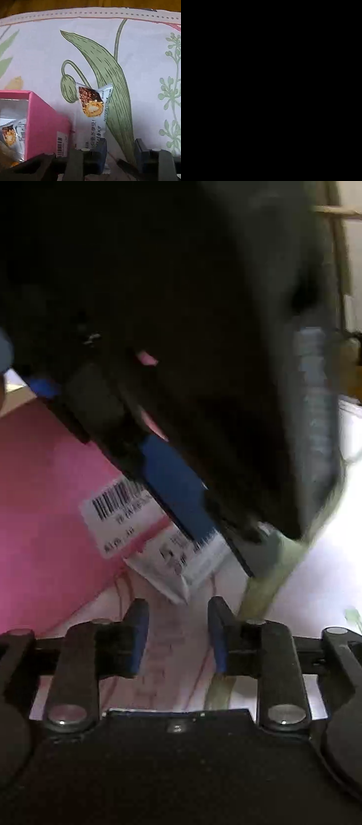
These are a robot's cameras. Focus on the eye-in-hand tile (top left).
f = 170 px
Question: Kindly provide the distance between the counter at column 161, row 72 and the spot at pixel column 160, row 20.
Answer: 4.5 inches

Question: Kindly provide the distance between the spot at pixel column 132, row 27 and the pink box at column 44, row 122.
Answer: 8.3 inches

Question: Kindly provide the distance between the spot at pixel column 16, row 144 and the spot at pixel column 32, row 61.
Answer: 5.1 inches

